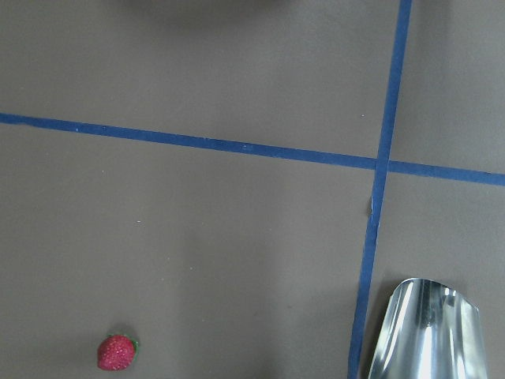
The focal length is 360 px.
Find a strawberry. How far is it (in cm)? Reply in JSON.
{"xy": [118, 349], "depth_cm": 32.7}
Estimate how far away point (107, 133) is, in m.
0.347
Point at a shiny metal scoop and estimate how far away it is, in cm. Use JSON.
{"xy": [430, 339], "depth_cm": 31.3}
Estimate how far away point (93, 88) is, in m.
0.349
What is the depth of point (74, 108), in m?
0.351
